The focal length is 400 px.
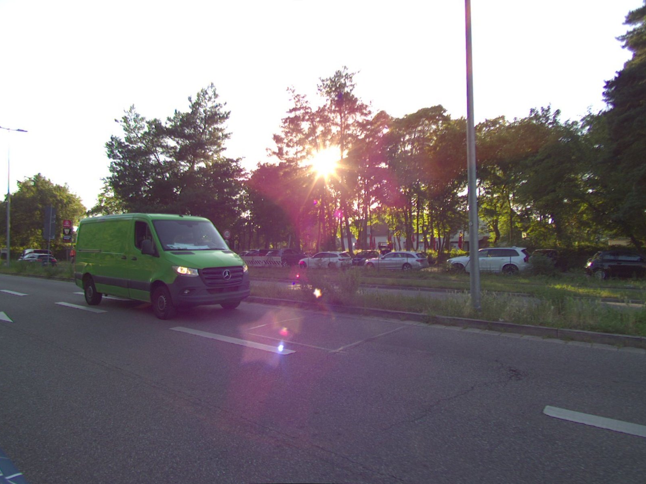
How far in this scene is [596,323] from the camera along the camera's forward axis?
6747 millimetres

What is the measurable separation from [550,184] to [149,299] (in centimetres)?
3142

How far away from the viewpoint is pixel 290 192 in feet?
171

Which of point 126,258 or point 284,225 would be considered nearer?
point 126,258

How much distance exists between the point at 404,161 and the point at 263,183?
20649 millimetres

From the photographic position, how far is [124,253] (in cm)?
871

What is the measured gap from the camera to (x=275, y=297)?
34.6 ft

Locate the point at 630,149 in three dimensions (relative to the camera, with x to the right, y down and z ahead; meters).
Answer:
(15.06, -4.43, 20.70)

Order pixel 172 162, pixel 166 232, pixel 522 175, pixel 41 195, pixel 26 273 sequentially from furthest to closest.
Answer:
pixel 41 195
pixel 522 175
pixel 172 162
pixel 26 273
pixel 166 232

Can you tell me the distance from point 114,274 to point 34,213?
206 ft

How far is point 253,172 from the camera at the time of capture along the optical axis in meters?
57.1

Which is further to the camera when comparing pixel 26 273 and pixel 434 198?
pixel 434 198

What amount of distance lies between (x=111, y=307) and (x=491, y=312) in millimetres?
8943

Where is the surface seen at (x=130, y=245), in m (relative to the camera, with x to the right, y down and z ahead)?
(-4.35, 0.07, 8.85)

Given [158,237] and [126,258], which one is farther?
[158,237]

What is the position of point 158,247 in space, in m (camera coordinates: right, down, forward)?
(-3.78, 0.13, 9.07)

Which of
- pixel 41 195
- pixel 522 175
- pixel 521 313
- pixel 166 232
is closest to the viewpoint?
pixel 521 313

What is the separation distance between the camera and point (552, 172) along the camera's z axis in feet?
95.1

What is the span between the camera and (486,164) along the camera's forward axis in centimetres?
4087

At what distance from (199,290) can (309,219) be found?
39.5m

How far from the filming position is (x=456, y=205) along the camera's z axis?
118ft

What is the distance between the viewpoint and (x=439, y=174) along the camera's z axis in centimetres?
3795

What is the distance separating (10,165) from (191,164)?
42.2 ft
